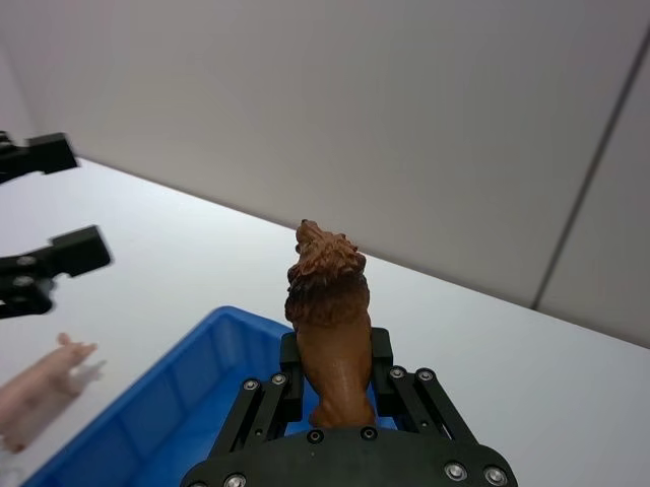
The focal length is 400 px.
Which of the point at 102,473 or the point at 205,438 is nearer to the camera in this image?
the point at 102,473

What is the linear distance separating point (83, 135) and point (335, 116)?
560 mm

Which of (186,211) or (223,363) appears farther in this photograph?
(186,211)

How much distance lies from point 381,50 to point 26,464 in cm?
48.3

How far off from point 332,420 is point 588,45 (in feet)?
1.177

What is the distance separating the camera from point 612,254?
1.282ft

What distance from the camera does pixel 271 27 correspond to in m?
0.459

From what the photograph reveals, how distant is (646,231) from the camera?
1.202 feet

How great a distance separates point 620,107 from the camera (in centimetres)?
33.2

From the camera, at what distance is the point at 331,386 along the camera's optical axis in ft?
0.474

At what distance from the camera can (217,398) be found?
0.355 meters

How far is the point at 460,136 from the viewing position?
0.412m

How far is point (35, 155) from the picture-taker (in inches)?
7.99

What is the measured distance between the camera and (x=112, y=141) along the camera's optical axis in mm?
729

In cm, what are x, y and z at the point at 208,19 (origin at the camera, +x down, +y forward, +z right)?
(-28.1, 49.6, -14.3)

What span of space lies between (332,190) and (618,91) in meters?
0.313

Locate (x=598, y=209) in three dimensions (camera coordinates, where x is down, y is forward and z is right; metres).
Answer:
(-0.033, 0.378, 0.263)

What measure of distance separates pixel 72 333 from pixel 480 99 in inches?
18.96

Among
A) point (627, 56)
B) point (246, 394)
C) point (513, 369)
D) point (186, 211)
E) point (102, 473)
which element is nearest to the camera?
point (246, 394)

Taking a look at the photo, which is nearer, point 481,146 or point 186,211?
point 481,146

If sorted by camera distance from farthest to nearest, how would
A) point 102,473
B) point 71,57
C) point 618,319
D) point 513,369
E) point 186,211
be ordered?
point 71,57 > point 186,211 > point 618,319 > point 513,369 > point 102,473

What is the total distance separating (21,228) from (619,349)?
2.533ft

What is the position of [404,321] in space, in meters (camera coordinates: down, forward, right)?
(0.084, 0.438, 0.089)
